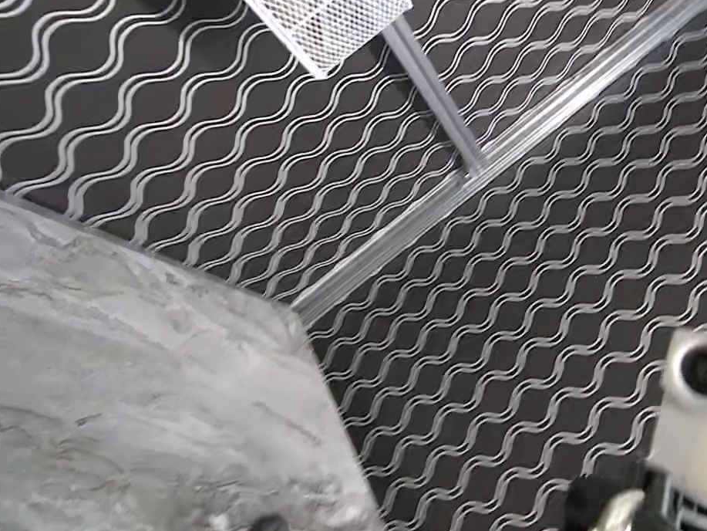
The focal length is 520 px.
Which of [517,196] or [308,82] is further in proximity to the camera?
[517,196]

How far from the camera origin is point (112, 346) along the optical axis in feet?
1.824

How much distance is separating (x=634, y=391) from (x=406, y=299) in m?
0.390

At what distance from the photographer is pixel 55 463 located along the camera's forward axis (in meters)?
0.442

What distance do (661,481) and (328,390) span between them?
2.342 feet

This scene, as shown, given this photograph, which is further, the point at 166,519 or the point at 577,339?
the point at 577,339

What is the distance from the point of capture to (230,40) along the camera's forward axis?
57.3 cm

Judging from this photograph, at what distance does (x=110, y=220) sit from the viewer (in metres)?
0.682

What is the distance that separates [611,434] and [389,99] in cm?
51.8

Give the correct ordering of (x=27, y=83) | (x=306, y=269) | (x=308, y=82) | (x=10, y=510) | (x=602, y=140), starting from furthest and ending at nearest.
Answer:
(x=306, y=269)
(x=602, y=140)
(x=308, y=82)
(x=27, y=83)
(x=10, y=510)

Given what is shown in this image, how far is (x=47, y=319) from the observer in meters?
0.517

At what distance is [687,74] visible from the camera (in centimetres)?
72.6

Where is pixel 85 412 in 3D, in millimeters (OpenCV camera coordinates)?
(-211, 111, 488)

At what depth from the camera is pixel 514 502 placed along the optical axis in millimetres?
695

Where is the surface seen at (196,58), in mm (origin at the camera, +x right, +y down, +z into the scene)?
(-155, -202, 576)

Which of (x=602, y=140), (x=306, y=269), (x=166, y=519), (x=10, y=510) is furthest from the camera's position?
(x=306, y=269)

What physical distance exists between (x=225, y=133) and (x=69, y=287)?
223 mm

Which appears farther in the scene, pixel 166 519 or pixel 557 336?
pixel 557 336

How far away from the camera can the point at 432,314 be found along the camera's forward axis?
2.792ft

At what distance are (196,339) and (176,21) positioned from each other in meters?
0.325

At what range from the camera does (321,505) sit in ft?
2.157

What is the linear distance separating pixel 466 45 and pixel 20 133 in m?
0.502

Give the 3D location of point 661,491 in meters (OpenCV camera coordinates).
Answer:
(0.095, 0.066, 0.147)
